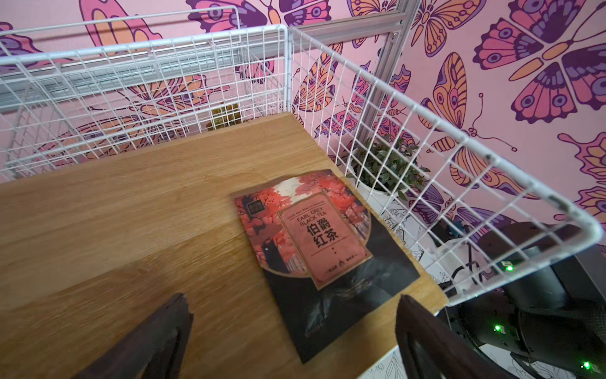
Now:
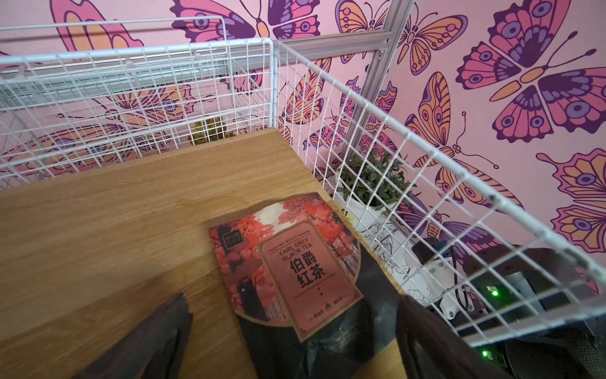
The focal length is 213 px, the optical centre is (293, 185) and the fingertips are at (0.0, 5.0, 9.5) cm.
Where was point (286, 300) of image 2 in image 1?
[304, 257]
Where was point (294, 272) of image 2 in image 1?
[310, 235]
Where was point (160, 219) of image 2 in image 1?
[191, 193]
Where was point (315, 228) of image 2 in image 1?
[329, 199]
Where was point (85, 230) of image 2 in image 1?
[128, 201]
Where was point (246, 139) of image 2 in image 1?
[262, 123]
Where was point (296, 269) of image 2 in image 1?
[312, 232]
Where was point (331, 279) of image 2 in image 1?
[343, 241]
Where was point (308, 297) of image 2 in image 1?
[323, 255]
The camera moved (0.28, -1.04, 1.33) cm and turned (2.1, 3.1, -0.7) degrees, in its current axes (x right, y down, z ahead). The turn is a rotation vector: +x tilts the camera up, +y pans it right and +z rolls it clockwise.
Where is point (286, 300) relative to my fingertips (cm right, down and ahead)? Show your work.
Same point in image 1: (304, 257)
Lens distortion: small
Without the rotation = (304, 257) rotated by (-2.1, -3.1, 0.7) degrees = (292, 266)
Parallax in y = 266 - 300 = -34 px
Pixels from centre = 266 - 185 = 81 px
Depth = (focal length × move down - pixels from centre × move ahead) / parallax = (213 × (-1.04) - 81 × 1.33) / (-34) = (-221.52 - 107.73) / (-34) = -329.25 / (-34) = 9.7 cm
Right of the camera ≈ -0.3 cm
Down from the camera ≈ 4.9 cm
From the fingertips = (right, down, depth) - fingertips = (-0.3, 4.9, 9.7) - (0.0, 5.0, 9.5) = (-0.3, -0.1, 0.2) cm
Would closing now pinch that exact spot? yes
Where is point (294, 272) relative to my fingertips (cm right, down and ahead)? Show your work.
Same point in image 1: (310, 235)
Lens distortion: small, but non-square pixels can throw off triangulation
Depth by eye ≈ 11.2 cm
Right of the camera ≈ 0.1 cm
Down from the camera ≈ 4.3 cm
From the fingertips = (right, down, depth) - fingertips = (0.1, 4.3, 11.2) - (0.0, 5.0, 9.5) = (0.1, -0.7, 1.7) cm
Would closing now pinch that exact spot? no
